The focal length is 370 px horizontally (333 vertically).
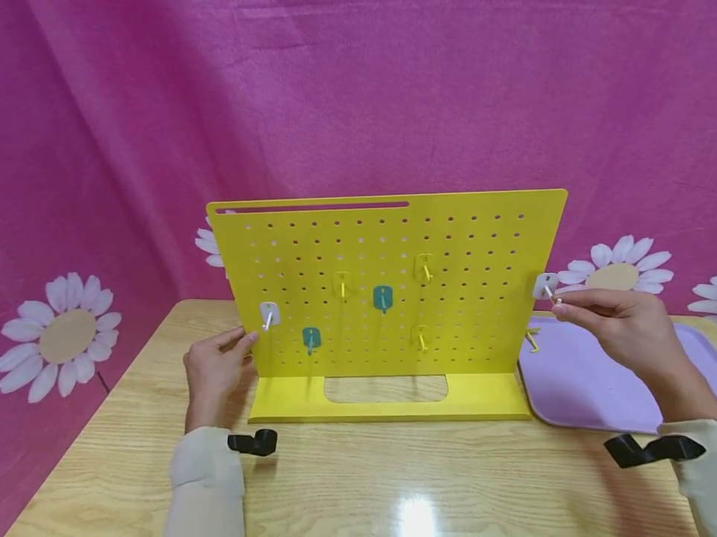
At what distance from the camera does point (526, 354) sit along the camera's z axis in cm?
60.7

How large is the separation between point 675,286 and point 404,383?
489mm

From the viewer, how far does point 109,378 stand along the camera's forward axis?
1.876ft

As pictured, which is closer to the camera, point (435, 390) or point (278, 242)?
point (278, 242)

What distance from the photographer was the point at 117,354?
582 mm

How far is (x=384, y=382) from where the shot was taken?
578 millimetres

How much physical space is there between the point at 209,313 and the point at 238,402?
0.23m

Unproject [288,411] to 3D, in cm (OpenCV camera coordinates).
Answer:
(-10.1, 23.1, 54.1)

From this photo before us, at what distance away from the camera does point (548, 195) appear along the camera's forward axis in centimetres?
40.9

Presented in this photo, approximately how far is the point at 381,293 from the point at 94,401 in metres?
0.46

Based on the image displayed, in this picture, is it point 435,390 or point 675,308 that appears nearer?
point 435,390

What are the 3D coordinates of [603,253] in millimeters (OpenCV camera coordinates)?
(386, -26, 597)

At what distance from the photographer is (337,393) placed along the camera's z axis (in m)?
0.56

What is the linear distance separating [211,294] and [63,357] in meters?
0.30

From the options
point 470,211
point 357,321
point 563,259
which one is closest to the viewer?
point 470,211

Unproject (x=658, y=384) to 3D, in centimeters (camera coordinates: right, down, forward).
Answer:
(27.8, 12.0, 35.2)

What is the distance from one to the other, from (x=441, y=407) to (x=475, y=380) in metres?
0.08

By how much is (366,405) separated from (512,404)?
207mm

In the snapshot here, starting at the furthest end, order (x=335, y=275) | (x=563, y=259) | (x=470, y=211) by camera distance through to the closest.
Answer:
1. (x=563, y=259)
2. (x=335, y=275)
3. (x=470, y=211)

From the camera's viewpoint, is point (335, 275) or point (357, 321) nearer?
point (335, 275)

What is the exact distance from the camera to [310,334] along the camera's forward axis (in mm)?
534

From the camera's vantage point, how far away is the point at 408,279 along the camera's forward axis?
18.79 inches

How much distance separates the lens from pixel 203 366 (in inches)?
18.08
